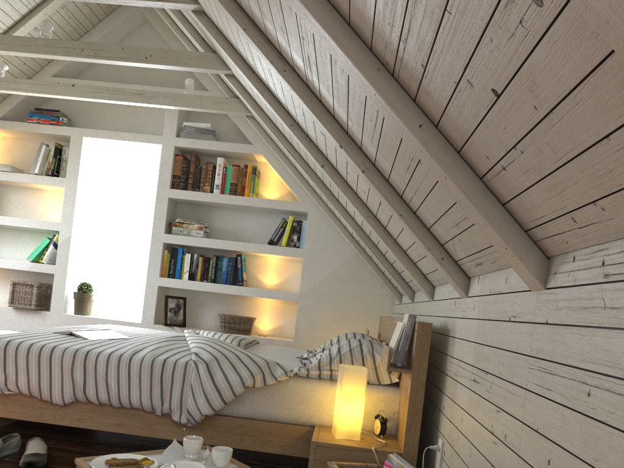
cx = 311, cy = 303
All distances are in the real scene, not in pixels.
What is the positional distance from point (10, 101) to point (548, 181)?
438 centimetres

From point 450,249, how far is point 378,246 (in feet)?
4.01

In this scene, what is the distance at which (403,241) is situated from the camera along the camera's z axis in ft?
6.63

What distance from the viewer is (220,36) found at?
2211mm

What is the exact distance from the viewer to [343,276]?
385 cm

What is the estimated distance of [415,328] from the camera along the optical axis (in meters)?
1.80

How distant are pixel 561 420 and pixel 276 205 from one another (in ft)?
10.7

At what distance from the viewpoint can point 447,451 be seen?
1.58 m

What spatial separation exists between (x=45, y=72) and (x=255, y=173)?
176 centimetres

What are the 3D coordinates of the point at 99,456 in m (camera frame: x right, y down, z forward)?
(-0.64, 0.46, 1.61)

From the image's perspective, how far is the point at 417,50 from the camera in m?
0.82

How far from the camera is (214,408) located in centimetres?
193

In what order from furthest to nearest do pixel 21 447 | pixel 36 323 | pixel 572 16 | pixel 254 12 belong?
1. pixel 36 323
2. pixel 21 447
3. pixel 254 12
4. pixel 572 16

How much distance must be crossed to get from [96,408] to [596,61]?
2.05 m

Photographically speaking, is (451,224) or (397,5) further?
(451,224)

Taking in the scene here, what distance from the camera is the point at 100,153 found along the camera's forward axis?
4.18 meters

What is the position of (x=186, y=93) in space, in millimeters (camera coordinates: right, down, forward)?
(-795, -1333, 3400)

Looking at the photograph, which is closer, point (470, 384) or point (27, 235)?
point (470, 384)

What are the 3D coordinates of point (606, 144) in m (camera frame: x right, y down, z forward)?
(0.32, -0.17, 0.59)

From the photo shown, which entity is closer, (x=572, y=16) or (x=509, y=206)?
(x=572, y=16)

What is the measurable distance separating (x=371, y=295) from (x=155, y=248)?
63.6 inches

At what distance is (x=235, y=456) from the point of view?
242 cm

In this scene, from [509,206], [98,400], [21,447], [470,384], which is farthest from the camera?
[21,447]
